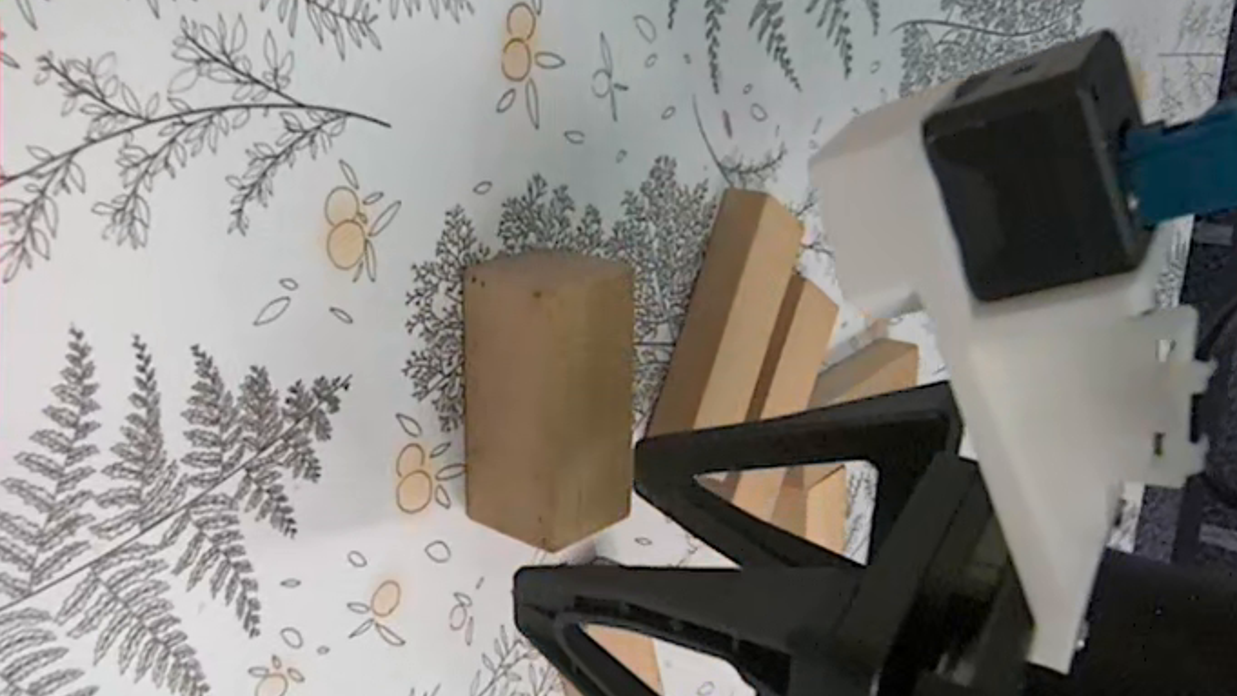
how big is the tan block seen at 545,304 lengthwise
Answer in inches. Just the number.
2.5
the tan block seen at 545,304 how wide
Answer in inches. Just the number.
1.5
